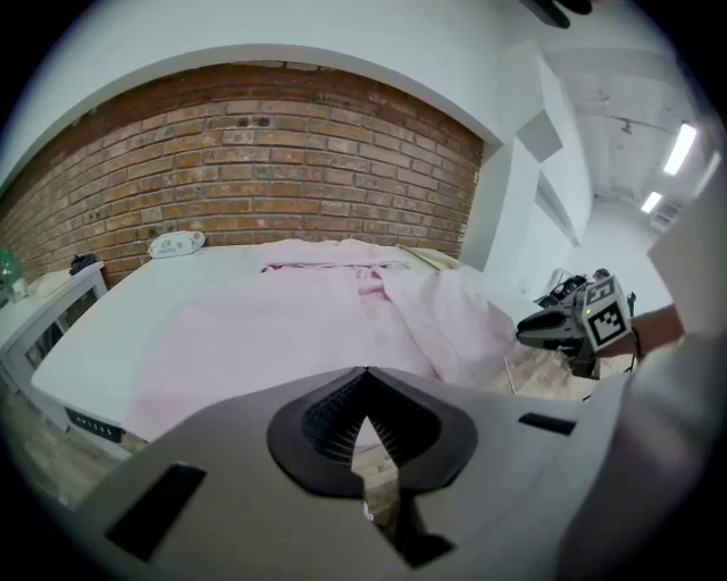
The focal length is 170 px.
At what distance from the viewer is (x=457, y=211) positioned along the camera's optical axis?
2.733ft

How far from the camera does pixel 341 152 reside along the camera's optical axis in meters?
0.530

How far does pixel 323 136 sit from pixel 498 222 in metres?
0.894

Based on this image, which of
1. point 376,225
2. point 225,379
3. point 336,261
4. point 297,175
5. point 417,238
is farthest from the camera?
point 417,238

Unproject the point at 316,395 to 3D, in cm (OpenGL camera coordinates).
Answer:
(-2.2, -5.1, -7.0)

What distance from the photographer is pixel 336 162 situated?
1.782ft

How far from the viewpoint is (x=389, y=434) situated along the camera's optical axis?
81 millimetres

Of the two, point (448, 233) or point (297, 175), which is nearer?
point (297, 175)

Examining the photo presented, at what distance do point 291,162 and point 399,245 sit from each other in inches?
21.47

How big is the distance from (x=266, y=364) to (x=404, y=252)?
63.6cm

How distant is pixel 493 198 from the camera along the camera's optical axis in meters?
0.722

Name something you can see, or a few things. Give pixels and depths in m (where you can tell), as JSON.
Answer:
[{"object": "brick wall", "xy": [251, 160], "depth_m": 0.438}, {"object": "garment", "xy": [308, 329], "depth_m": 0.203}, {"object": "table", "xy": [126, 305]}]

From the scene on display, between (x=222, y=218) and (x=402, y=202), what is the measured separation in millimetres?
718

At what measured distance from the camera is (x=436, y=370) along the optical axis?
0.180 metres

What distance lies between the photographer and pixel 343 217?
650mm

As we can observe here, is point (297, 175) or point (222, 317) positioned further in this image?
point (297, 175)

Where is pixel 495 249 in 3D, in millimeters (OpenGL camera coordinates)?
(726, 200, -795)

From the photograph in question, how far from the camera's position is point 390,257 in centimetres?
55.9
